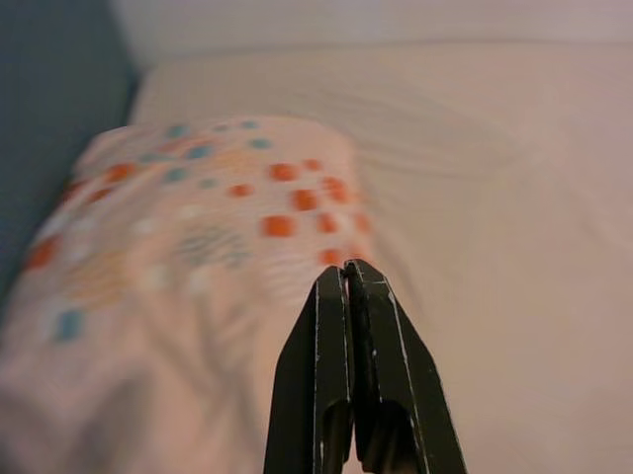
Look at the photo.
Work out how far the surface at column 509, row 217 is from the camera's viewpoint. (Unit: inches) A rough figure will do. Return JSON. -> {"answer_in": 22}
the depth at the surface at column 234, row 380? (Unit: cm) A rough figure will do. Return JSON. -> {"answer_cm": 29}
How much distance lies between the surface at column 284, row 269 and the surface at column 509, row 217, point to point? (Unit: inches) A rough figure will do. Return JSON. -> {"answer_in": 14}
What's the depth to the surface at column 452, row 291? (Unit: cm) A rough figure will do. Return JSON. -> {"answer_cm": 49}
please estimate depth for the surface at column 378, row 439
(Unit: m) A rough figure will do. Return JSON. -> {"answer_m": 0.07}
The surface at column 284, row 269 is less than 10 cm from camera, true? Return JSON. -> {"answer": false}
